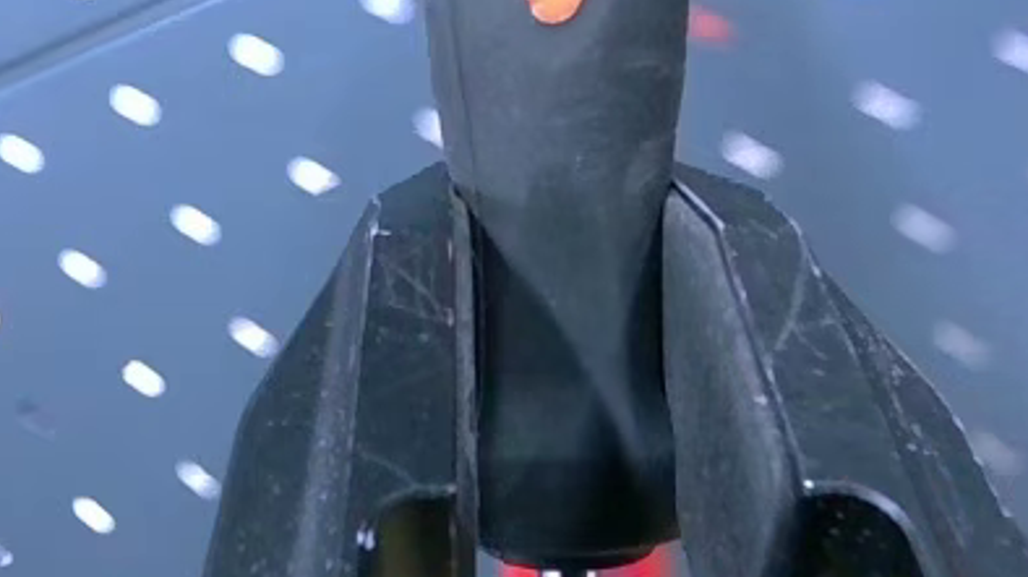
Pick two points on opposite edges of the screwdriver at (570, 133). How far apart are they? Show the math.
Physical size: about 2.0 cm
Edges: (442, 133), (674, 133)
Apparent size = 674 - 442 = 232 px
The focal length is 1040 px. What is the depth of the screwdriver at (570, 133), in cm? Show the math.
Distance from the camera = focal length * physical size / apparent size = 1040 * 2.0 / 232 = 9.0 cm
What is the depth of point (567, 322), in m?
0.09
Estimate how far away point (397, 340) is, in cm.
7.0
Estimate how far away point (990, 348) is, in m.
0.20
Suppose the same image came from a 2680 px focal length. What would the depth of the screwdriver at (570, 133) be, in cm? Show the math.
Distance from the camera = focal length * physical size / apparent size = 2680 * 2.0 / 232 = 23.1 cm
